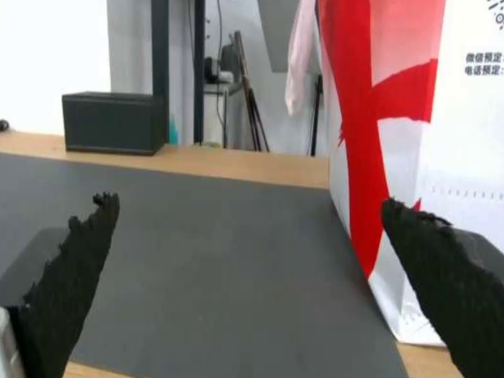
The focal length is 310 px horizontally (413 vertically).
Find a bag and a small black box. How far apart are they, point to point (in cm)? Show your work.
Bag: at (427, 85), depth ≈ 20.7 cm
Small black box: at (103, 122), depth ≈ 67.8 cm
Difference across the image ≈ 40.3 cm
Depth difference = 67.8 - 20.7 = 47.1 cm
Straight-line distance = sqrt(difference across the image^2 + depth difference^2) = sqrt(40.3^2 + 47.1^2) = 62.0 cm
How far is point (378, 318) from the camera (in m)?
0.269
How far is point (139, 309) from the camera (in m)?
0.280
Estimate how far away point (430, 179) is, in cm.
21.3
